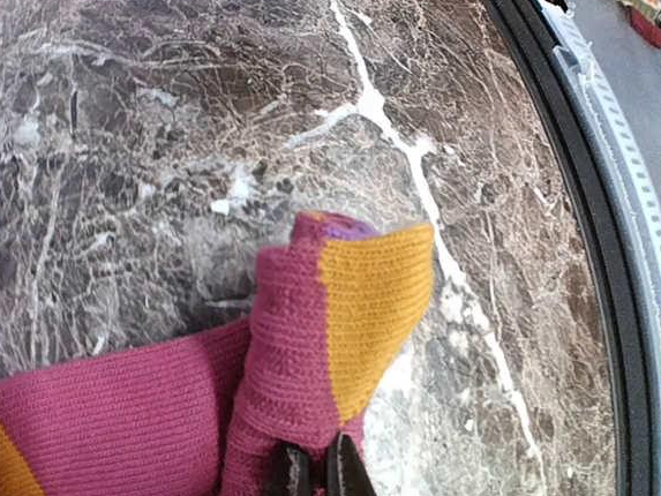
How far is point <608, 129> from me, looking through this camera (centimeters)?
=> 22.5 centimeters
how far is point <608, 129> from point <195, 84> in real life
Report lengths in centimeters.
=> 26.5 centimeters
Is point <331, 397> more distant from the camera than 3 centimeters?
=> Yes
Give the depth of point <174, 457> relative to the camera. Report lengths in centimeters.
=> 8.3 centimeters
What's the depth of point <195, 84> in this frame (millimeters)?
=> 131 millimeters
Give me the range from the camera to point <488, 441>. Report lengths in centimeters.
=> 12.9 centimeters
